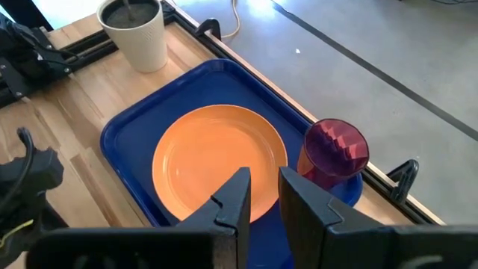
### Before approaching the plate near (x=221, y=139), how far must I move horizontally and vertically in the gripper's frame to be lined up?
Left 5.8 centimetres, down 12.9 centimetres.

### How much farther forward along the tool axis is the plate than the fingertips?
37.3 centimetres.

